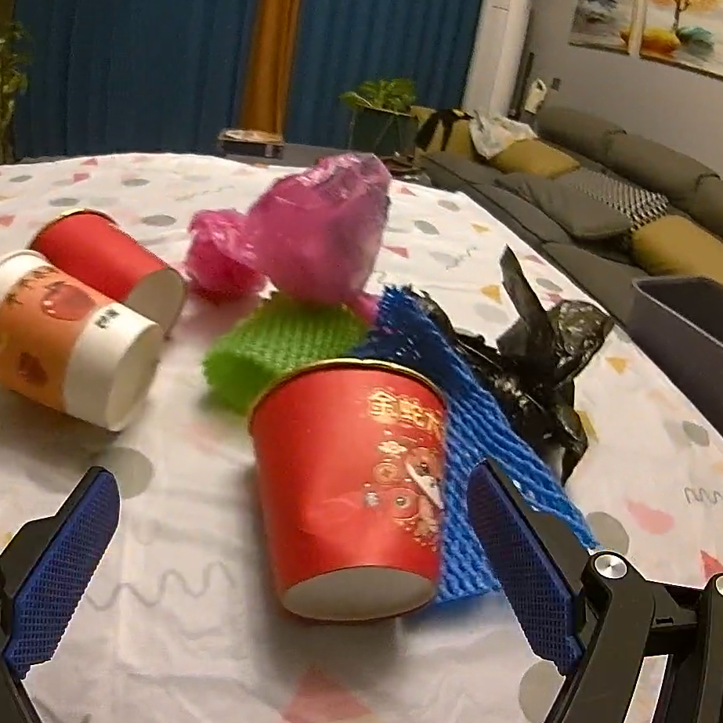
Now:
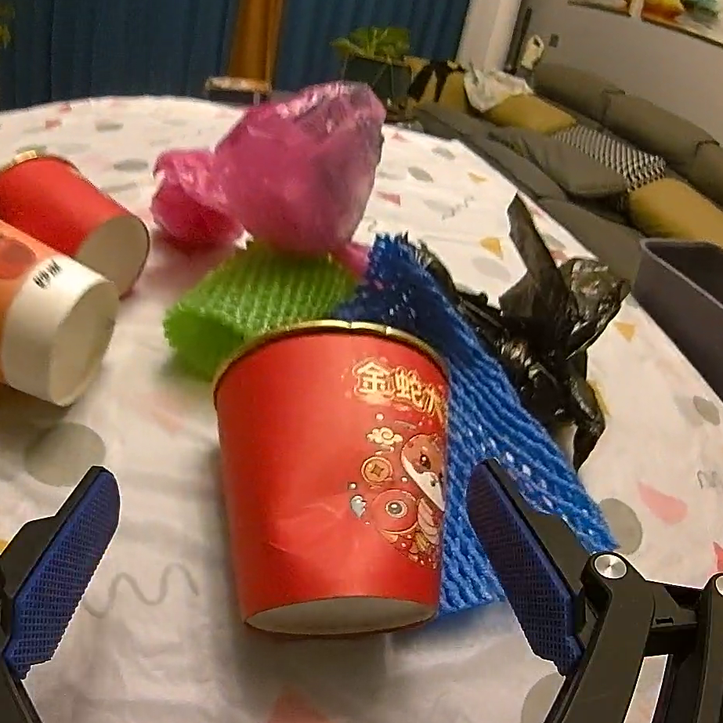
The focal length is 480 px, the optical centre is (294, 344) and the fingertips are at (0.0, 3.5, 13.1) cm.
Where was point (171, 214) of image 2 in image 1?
[203, 267]
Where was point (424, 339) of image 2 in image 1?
[426, 374]
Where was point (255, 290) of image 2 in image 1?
[282, 334]
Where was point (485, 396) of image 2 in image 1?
[479, 423]
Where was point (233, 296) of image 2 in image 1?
[263, 340]
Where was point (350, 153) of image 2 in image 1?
[361, 216]
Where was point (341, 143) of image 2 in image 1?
[353, 208]
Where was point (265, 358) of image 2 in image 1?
[292, 389]
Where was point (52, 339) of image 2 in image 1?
[112, 374]
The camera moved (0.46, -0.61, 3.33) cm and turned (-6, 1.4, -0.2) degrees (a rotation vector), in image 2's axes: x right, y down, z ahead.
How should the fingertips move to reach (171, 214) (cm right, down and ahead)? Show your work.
Same point in image 1: (203, 267)
Lens distortion: too large to triangulate
Depth by eye ≈ 25.3 cm
Right of the camera ≈ -6.9 cm
Down from the camera ≈ -7.2 cm
From the fingertips = (right, down, depth) - fingertips = (-6.9, -7.2, 25.3) - (0.0, 3.5, 13.1) = (-6.9, -10.7, 12.2) cm
Between the fingers? no
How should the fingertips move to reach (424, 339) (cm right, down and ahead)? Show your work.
Same point in image 1: (426, 374)
Lens distortion: too large to triangulate
Depth by eye ≈ 21.2 cm
Right of the camera ≈ 5.9 cm
Down from the camera ≈ -0.2 cm
From the fingertips = (right, down, depth) - fingertips = (5.9, -0.2, 21.2) - (0.0, 3.5, 13.1) = (5.9, -3.7, 8.1) cm
Between the fingers? no
